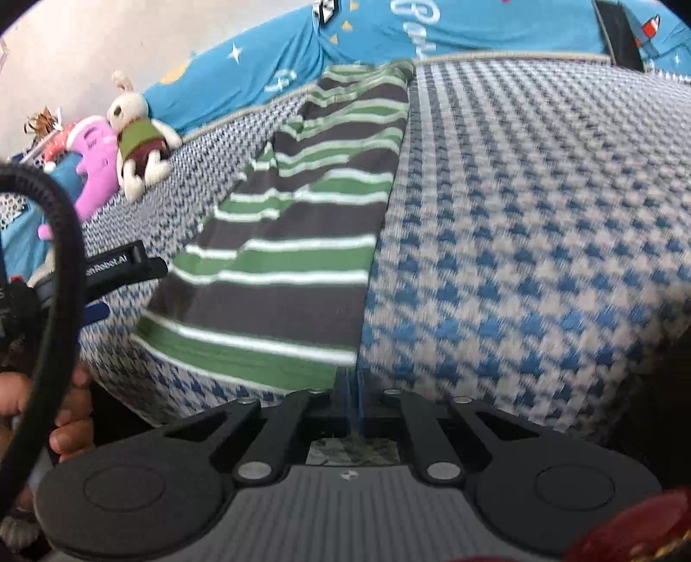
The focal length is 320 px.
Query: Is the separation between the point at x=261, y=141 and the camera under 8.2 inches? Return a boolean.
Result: false
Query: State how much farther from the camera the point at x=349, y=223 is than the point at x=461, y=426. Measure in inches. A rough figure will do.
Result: 6 inches
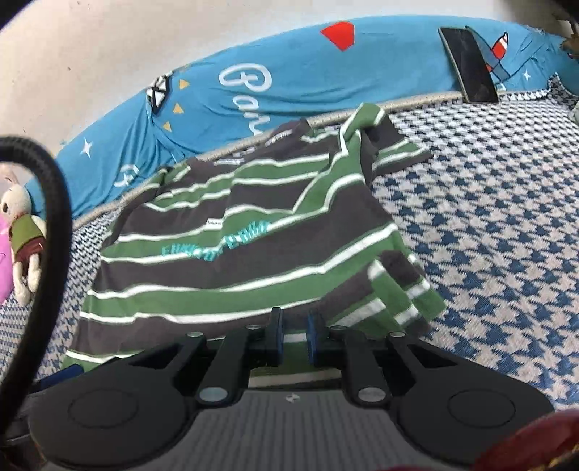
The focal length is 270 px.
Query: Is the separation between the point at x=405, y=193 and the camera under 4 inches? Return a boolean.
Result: false
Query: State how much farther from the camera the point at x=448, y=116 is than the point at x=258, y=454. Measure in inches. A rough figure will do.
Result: 11 inches
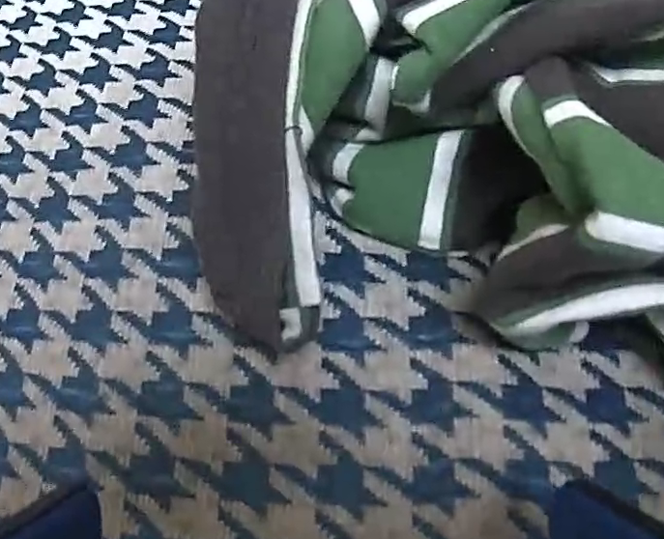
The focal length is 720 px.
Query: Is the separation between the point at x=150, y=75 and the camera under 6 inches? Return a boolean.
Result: false
